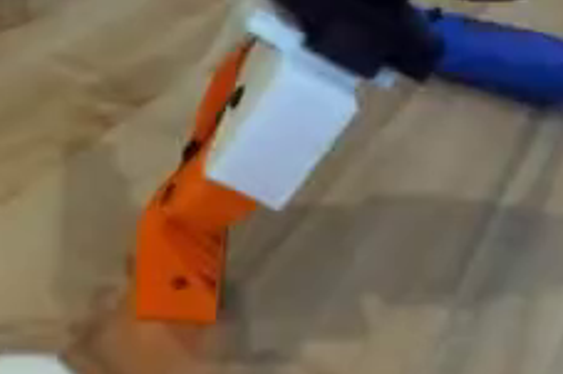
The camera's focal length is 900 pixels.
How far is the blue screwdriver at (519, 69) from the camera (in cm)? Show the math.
True size ≈ 4.6 cm
Endpoints: (513, 97), (530, 30)
Apparent size = √((530 − 513)² + (97 − 30)²) = 69 px
Distance = focal length × true size ÷ apparent size = 900 × 4.6 ÷ 69 = 60.0 cm
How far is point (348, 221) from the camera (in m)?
0.499
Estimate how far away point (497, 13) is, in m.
0.767
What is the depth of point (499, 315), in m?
0.447
